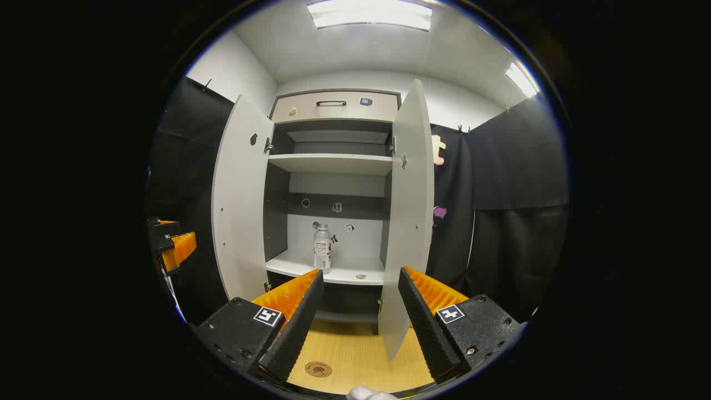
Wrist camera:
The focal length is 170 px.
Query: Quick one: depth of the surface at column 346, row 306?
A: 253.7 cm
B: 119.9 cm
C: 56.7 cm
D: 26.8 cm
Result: C
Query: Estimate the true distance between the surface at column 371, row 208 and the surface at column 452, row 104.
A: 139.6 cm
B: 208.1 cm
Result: A
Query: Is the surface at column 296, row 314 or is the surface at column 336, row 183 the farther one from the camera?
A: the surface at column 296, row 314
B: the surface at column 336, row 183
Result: B
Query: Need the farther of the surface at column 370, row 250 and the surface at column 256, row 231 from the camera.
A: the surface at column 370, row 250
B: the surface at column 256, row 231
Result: A
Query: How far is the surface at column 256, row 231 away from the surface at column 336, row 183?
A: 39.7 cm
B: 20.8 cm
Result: A
